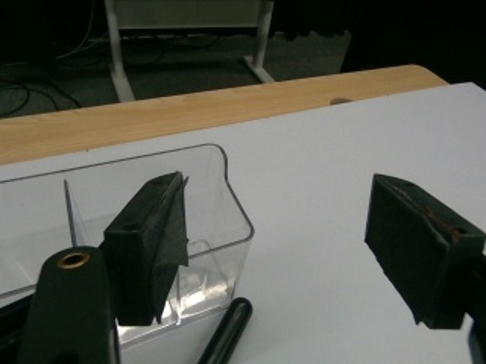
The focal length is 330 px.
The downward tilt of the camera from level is 46 deg.
